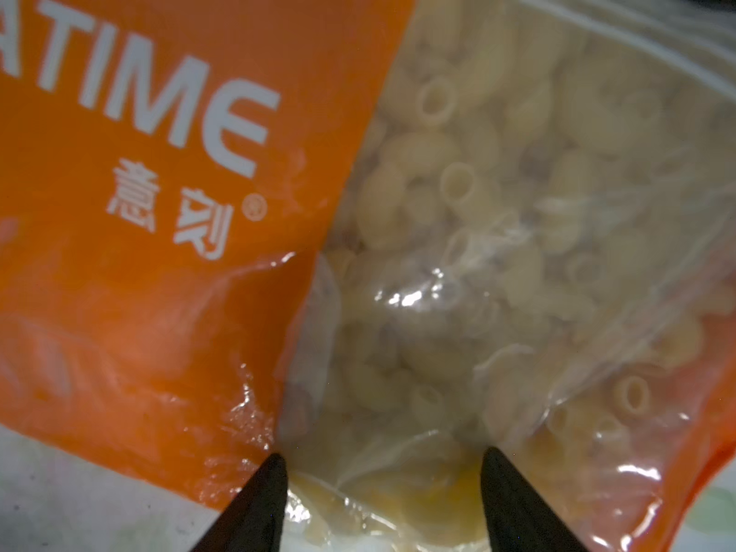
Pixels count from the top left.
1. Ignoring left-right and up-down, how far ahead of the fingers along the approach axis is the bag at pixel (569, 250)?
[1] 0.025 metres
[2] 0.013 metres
[2] 0.013 metres
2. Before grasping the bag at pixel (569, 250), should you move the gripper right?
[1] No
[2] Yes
[2] Yes
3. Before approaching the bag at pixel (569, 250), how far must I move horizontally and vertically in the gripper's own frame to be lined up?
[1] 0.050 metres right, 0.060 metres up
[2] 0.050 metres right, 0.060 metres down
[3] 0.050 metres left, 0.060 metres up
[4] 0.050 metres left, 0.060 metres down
[1] 0.050 metres right, 0.060 metres up
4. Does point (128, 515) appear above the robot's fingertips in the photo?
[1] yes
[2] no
[2] no
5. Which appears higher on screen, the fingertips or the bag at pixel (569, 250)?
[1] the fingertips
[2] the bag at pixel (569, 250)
[2] the bag at pixel (569, 250)
